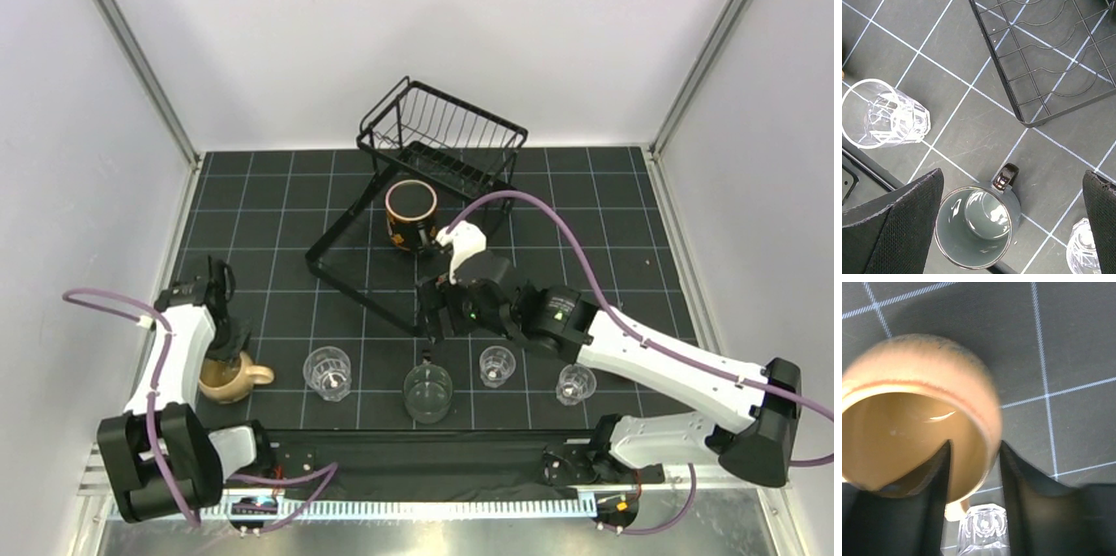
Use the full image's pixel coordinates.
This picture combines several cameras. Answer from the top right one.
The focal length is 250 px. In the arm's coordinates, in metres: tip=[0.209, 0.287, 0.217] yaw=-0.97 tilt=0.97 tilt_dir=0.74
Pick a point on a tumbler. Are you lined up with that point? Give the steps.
Tumbler: at (883, 112)
Where the gripper would land if it went straight down: (1042, 169)
Offset right in the picture: about -0.229 m
Offset up in the picture: about 0.080 m
Picture right, in the arm's axes = (cos(yaw), sin(yaw)) = (cos(-0.97), sin(-0.97)) = (0.565, -0.825)
Picture up, in the arm's axes = (-sin(yaw), cos(yaw)) = (0.825, 0.565)
Move = offset right * picture right + offset up * picture up = -0.229 * (0.565, -0.825) + 0.080 * (0.825, 0.565) = (-0.063, 0.234) m
Goal = tip + move = (0.209, 0.287) + (-0.063, 0.234) = (0.146, 0.521) m
Distance to move = sqrt((-0.063)^2 + 0.234^2) = 0.242 m
Lined up (within 0.02 m)? 0.242 >= 0.02, so no
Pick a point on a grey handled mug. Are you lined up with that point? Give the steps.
Grey handled mug: at (976, 227)
Where the gripper would land if it went straight down: (1042, 169)
Offset right in the picture: about -0.092 m
Offset up in the picture: about -0.083 m
Picture right, in the arm's axes = (cos(yaw), sin(yaw)) = (cos(-0.97), sin(-0.97)) = (0.565, -0.825)
Picture up, in the arm's axes = (-sin(yaw), cos(yaw)) = (0.825, 0.565)
Move = offset right * picture right + offset up * picture up = -0.092 * (0.565, -0.825) + (-0.083) * (0.825, 0.565) = (-0.120, 0.029) m
Goal = tip + move = (0.209, 0.287) + (-0.120, 0.029) = (0.089, 0.316) m
Distance to move = sqrt((-0.120)^2 + 0.029^2) = 0.123 m
Lined up (within 0.02 m)? 0.123 >= 0.02, so no
